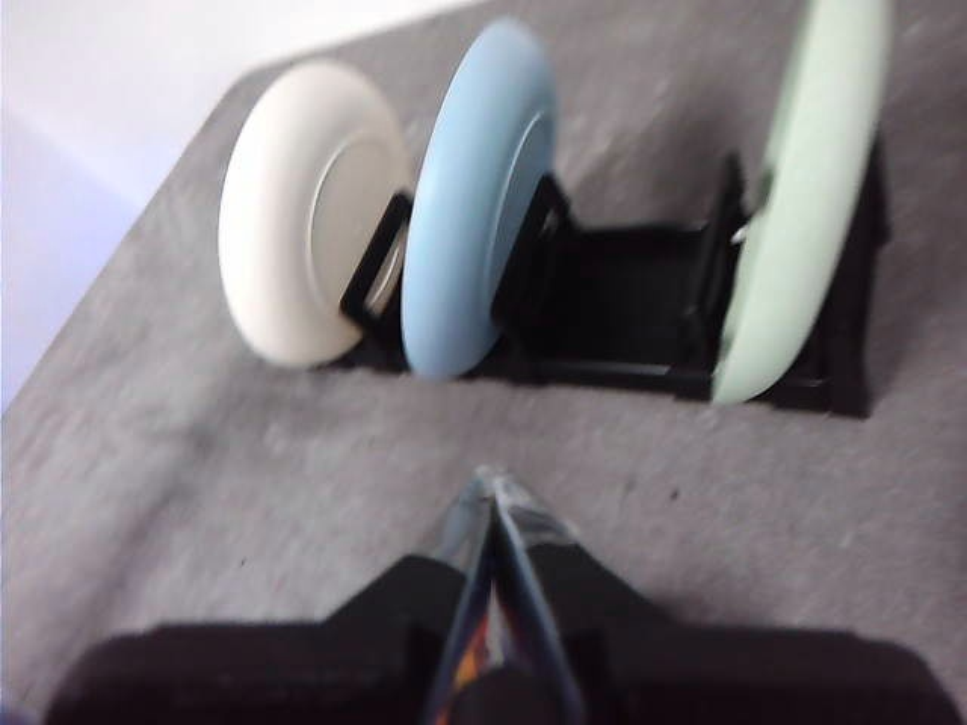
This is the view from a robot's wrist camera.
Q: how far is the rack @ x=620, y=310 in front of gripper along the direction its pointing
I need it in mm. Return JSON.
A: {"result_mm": 293}
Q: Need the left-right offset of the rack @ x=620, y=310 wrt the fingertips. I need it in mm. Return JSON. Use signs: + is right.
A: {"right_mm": 79}
